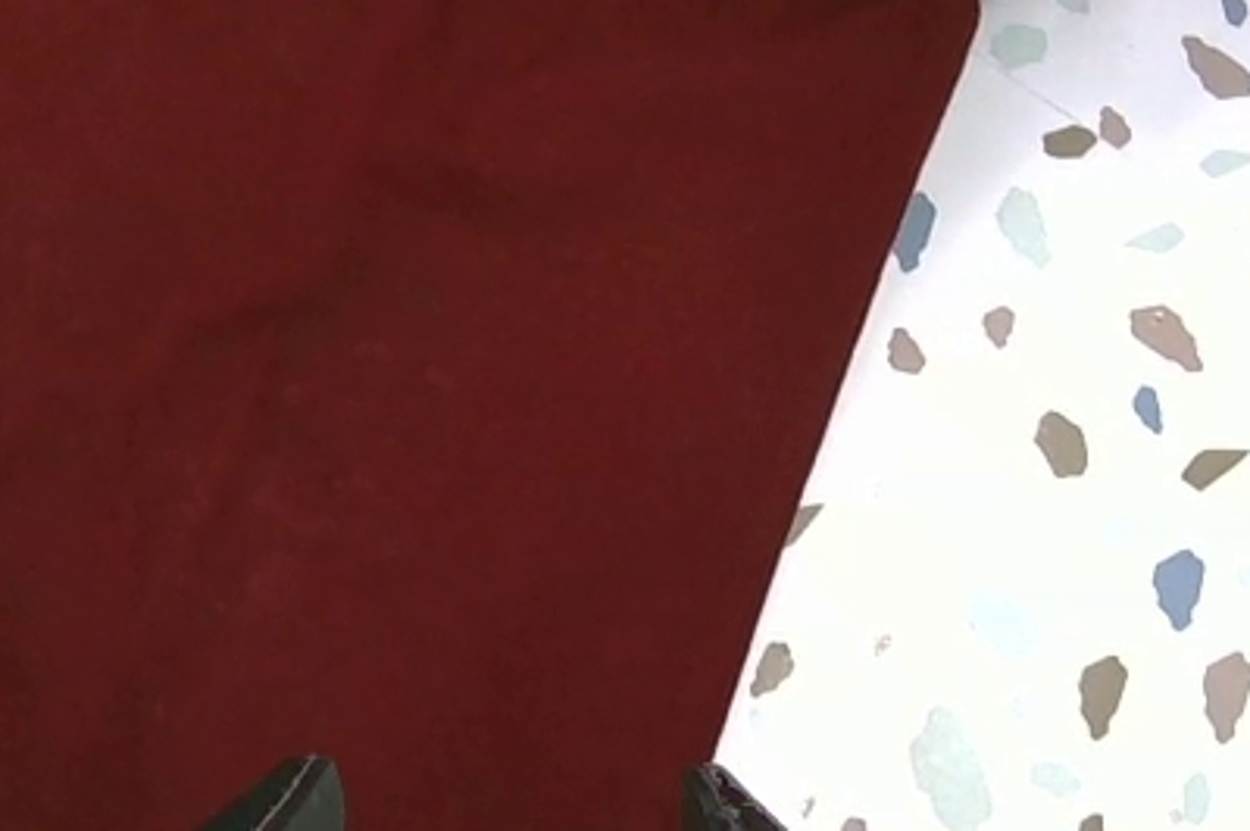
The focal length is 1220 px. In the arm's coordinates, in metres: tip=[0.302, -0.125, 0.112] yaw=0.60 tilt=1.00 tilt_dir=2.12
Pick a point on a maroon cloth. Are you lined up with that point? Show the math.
Maroon cloth: at (201, 301)
Going straight down, the gripper lands at: (481, 779)
Offset right in the image ≈ -0.061 m
Offset up in the image ≈ 0.099 m
Image right, in the arm's axes = (cos(yaw), sin(yaw)) = (cos(0.60), sin(0.60)) = (0.825, 0.565)
Image up, in the arm's axes = (-sin(yaw), cos(yaw)) = (-0.565, 0.825)
Move = offset right × image right + offset up × image up = -0.061 × (0.825, 0.565) + 0.099 × (-0.565, 0.825) = (-0.106, 0.047) m
Goal = tip + move = (0.302, -0.125) + (-0.106, 0.047) = (0.196, -0.078) m
Length of the move = √((-0.106)² + 0.047²) = 0.116 m
Lined up (within 0.02 m)? 0.116 ≥ 0.02, so no
